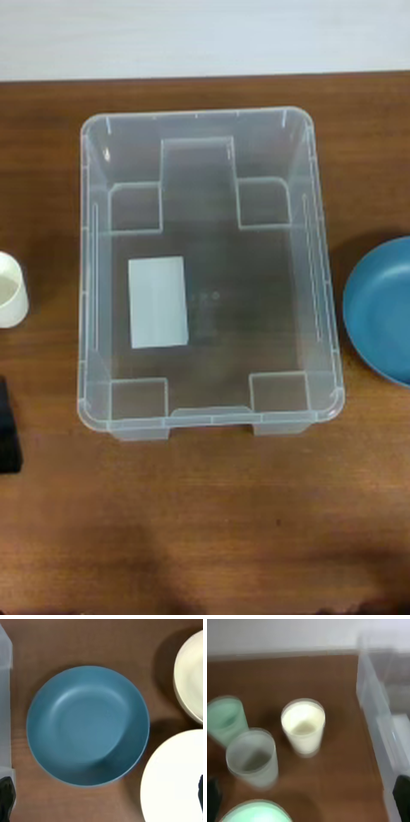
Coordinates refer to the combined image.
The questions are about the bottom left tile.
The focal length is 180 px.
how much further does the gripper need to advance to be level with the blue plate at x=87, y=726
9.5in along the approach axis.
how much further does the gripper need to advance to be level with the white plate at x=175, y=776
7.1in along the approach axis.
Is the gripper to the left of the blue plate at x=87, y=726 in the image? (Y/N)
N.
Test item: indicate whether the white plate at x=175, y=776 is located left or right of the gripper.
Pretty sure it's right.
